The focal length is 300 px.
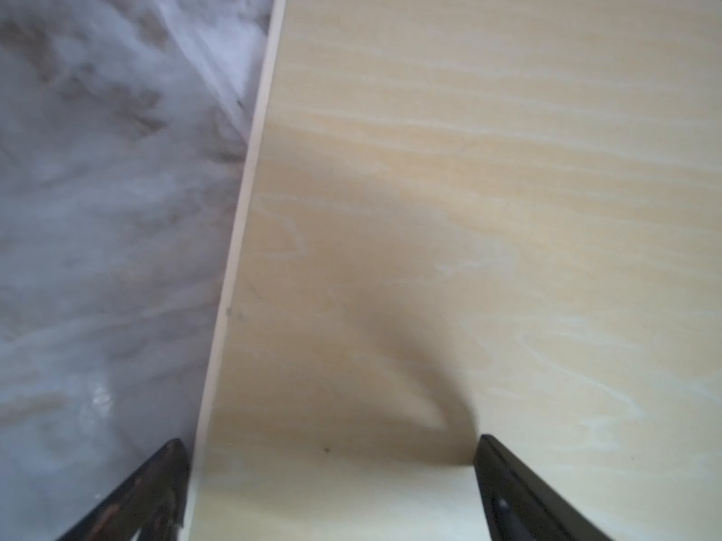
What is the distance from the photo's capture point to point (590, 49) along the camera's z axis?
10.4 cm

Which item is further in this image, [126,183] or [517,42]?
[517,42]

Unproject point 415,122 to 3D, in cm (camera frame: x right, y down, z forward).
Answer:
(1.6, -4.2, 9.7)

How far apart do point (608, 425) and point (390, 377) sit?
0.071 meters

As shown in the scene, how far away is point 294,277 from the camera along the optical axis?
89 mm

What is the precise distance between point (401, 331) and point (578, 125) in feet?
0.269

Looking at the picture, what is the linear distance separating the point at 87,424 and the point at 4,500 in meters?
0.027

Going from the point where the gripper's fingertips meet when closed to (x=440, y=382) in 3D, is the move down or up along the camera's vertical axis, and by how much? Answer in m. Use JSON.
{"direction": "up", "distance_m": 0.022}

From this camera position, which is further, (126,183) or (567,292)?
(567,292)

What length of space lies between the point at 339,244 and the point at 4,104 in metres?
0.088

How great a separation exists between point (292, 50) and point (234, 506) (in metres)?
0.128

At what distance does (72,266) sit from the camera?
0.074 metres

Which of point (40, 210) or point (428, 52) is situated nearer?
point (40, 210)

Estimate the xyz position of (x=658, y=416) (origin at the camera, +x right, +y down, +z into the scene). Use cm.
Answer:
(9.4, 4.4, 10.4)

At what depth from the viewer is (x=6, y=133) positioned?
0.221ft

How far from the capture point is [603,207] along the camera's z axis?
0.104 m

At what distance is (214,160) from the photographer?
0.085m

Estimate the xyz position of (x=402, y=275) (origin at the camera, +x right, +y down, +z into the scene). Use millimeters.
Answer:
(12, 2, 94)

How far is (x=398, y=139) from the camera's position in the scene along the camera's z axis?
0.096 m

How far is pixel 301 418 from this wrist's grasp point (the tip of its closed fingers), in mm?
16

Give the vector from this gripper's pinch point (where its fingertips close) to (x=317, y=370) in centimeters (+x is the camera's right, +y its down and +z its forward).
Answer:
(-0.5, -2.6, -0.4)

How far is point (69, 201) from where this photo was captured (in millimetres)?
73

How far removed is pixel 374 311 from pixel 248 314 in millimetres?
38

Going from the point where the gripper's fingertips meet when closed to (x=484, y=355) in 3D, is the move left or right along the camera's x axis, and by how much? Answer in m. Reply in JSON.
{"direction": "right", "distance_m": 0.045}

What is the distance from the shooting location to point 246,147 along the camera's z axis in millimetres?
88
